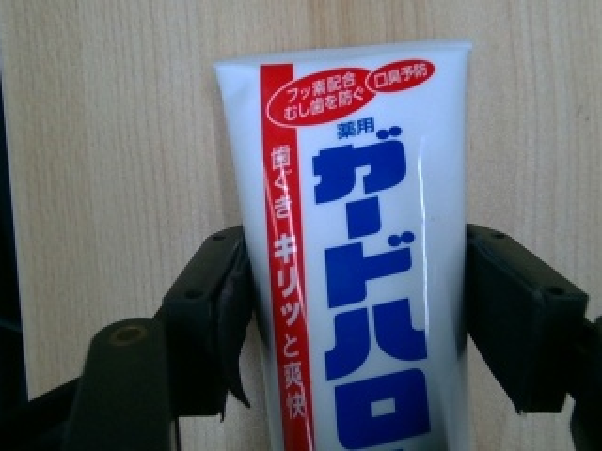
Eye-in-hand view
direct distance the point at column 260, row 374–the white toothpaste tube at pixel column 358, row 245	0.04 m
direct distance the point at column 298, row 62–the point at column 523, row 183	0.07 m
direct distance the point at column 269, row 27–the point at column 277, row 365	0.09 m
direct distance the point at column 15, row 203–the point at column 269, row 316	0.08 m
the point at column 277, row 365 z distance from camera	0.08 m
